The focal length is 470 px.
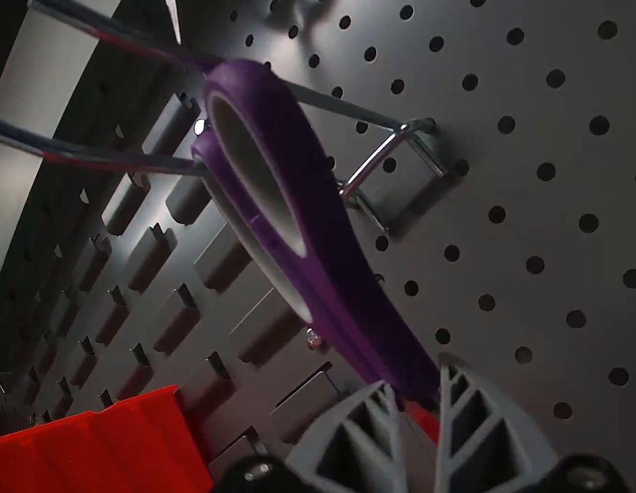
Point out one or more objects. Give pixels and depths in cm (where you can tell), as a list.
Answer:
- scissors [282,181]
- two-prong metal hook [98,27]: 9.8 cm

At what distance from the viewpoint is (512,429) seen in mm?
86

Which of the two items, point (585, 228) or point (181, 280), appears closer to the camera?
point (585, 228)

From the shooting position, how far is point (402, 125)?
0.609ft

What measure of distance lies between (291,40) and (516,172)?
0.148m

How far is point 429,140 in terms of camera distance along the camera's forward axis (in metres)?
0.195

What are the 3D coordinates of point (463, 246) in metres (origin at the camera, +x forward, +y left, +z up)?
(0.184, -0.059, 0.000)

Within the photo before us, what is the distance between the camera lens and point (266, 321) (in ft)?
0.830

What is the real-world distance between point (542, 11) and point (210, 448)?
0.297 meters

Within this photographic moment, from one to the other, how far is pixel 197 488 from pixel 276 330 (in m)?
0.111

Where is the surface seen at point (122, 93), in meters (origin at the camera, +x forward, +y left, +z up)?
(0.366, 0.151, 0.116)

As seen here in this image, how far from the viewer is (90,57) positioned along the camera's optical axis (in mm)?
419

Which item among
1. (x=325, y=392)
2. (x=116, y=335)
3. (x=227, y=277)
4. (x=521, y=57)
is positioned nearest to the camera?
(x=521, y=57)

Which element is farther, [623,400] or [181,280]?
[181,280]

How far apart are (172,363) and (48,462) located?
10.3cm

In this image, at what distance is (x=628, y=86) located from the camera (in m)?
0.141

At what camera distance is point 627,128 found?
14.1 cm

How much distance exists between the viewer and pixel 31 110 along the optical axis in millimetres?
525
